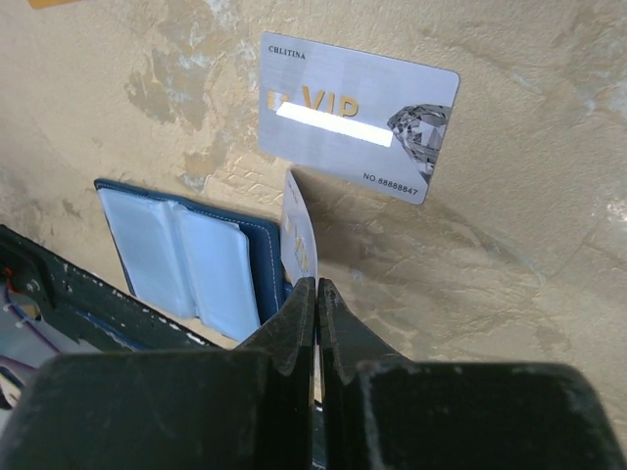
depth reading for the holder at pixel (186, 257)	9.9 inches
the silvery credit card at pixel (298, 230) depth (from camera)	7.2 inches
point (52, 223) observed depth	13.6 inches
